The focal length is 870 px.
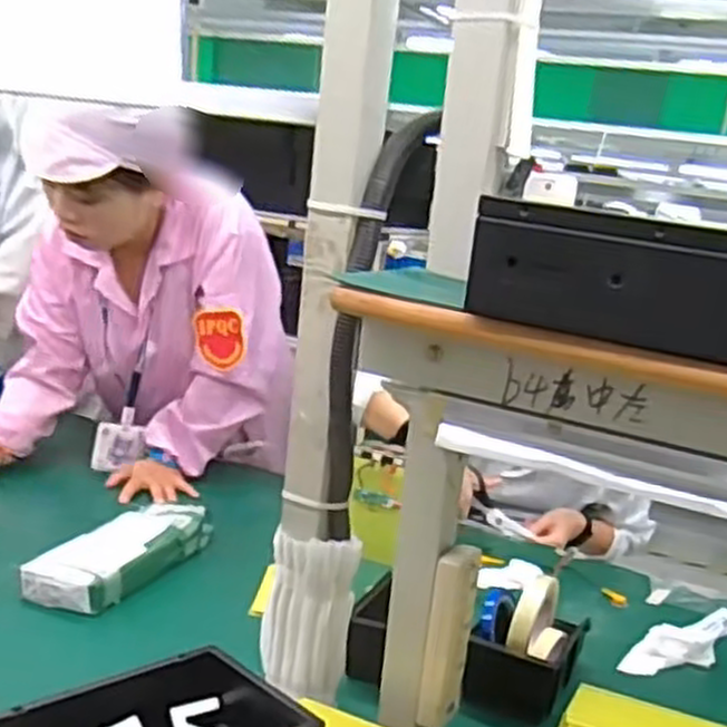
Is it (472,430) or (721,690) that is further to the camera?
(721,690)

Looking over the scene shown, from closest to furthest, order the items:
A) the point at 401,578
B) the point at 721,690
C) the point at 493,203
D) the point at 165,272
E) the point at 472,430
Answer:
1. the point at 493,203
2. the point at 472,430
3. the point at 401,578
4. the point at 721,690
5. the point at 165,272

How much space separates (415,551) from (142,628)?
59.9 cm

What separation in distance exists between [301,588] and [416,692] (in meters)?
0.143

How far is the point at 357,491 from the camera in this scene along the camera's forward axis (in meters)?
1.250

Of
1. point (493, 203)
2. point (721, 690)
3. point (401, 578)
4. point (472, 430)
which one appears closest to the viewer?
point (493, 203)

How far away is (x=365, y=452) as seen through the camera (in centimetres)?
126.6

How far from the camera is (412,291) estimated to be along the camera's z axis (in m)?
0.654

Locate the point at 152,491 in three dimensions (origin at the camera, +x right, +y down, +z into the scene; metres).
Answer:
(-0.335, 0.213, 1.424)

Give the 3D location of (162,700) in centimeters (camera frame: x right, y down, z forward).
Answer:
(-16.5, 27.9, 69.7)

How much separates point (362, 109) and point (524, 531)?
32.65 inches

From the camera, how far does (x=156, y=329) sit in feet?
4.883

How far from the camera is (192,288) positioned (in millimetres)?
1462

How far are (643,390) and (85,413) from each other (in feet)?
4.994

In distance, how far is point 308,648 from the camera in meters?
0.790

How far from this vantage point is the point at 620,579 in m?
1.197

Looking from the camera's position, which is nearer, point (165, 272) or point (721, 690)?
point (721, 690)

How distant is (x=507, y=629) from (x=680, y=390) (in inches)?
18.00

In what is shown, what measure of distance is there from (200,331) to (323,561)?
2.427 feet

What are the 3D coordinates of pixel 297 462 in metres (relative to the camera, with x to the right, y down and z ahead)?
(-0.057, 0.091, 0.776)

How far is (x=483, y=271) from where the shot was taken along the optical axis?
54.0 cm

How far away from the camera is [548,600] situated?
0.919 m
